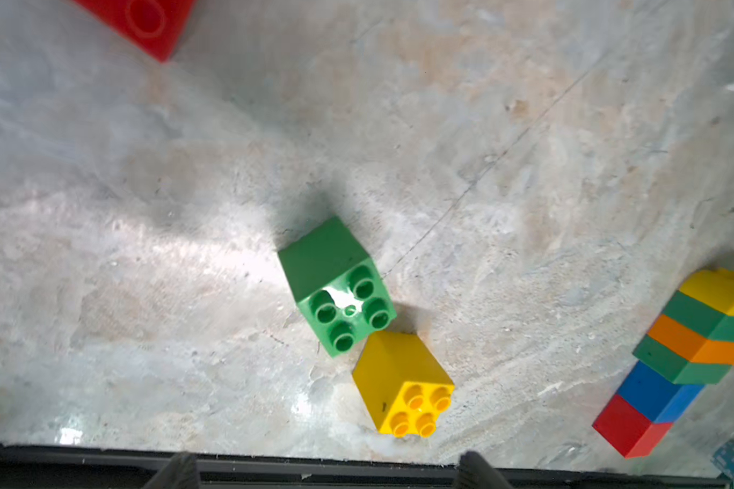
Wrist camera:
Right now, the small yellow lego brick at (402, 382) is three inches from the gripper tips.
The lateral shift required before the jaws line up with the green studded brick at (717, 326) is eleven inches right.
